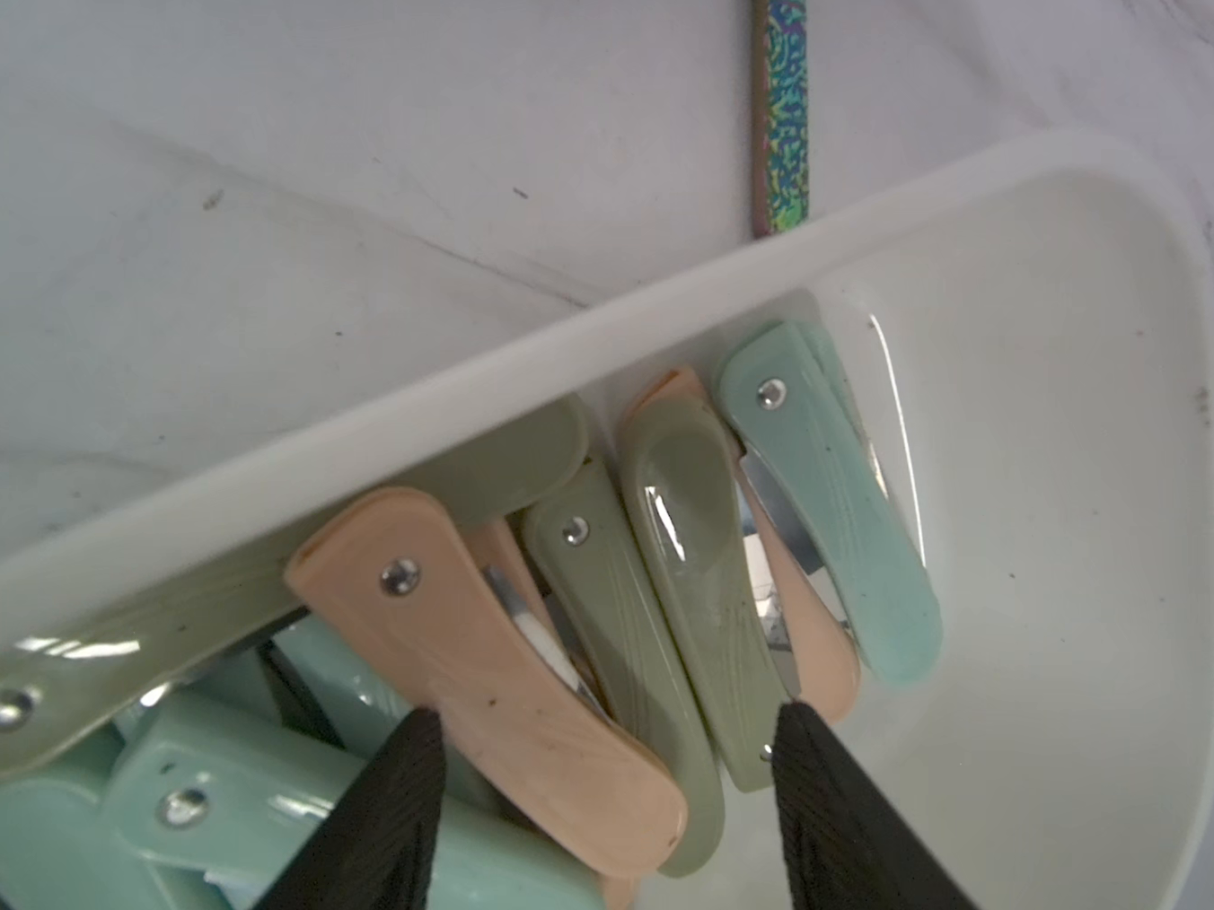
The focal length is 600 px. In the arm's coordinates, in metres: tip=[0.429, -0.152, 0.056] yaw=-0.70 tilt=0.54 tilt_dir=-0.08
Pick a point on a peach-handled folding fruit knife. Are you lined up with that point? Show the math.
Peach-handled folding fruit knife: at (488, 660)
Where the gripper would land: (557, 689)
Offset right in the image ≈ -0.012 m
Offset up in the image ≈ 0.008 m
Image right, in the arm's axes = (cos(yaw), sin(yaw)) = (cos(-0.70), sin(-0.70)) = (0.765, -0.644)
Image up, in the arm's axes = (-sin(yaw), cos(yaw)) = (0.644, 0.765)
Move = offset right × image right + offset up × image up = -0.012 × (0.765, -0.644) + 0.008 × (0.644, 0.765) = (-0.004, 0.014) m
Goal = tip + move = (0.429, -0.152) + (-0.004, 0.014) = (0.425, -0.138) m
Length of the move = √((-0.004)² + 0.014²) = 0.015 m
Lined up (within 0.02 m)? 0.015 < 0.02, so yes
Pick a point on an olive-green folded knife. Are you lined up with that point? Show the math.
Olive-green folded knife: at (683, 556)
Where the gripper would land: (557, 689)
Offset right in the image ≈ 0.032 m
Offset up in the image ≈ 0.014 m
Image right, in the arm's axes = (cos(yaw), sin(yaw)) = (cos(-0.70), sin(-0.70)) = (0.765, -0.644)
Image up, in the arm's axes = (-sin(yaw), cos(yaw)) = (0.644, 0.765)
Move = offset right × image right + offset up × image up = 0.032 × (0.765, -0.644) + 0.014 × (0.644, 0.765) = (0.033, -0.010) m
Goal = tip + move = (0.429, -0.152) + (0.033, -0.010) = (0.462, -0.162) m
Length of the move = √(0.033² + (-0.010)²) = 0.034 m
Lined up (within 0.02 m)? 0.034 ≥ 0.02, so no
